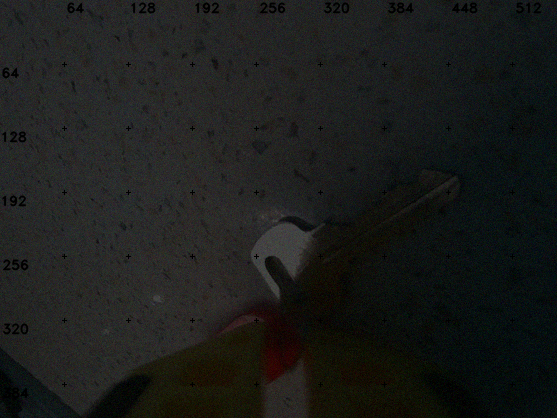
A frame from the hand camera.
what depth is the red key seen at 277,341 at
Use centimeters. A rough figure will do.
Roughly 9 cm.
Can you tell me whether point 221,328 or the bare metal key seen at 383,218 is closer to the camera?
The bare metal key seen at 383,218.
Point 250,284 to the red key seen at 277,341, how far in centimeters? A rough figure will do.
Roughly 2 cm.
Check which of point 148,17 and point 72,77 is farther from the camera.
Point 72,77.
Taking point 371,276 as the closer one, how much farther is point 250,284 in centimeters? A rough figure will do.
Roughly 2 cm.
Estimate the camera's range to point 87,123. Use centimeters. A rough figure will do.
Roughly 11 cm.
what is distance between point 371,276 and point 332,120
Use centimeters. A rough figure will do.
Roughly 4 cm.
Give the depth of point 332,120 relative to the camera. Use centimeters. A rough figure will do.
Roughly 7 cm.
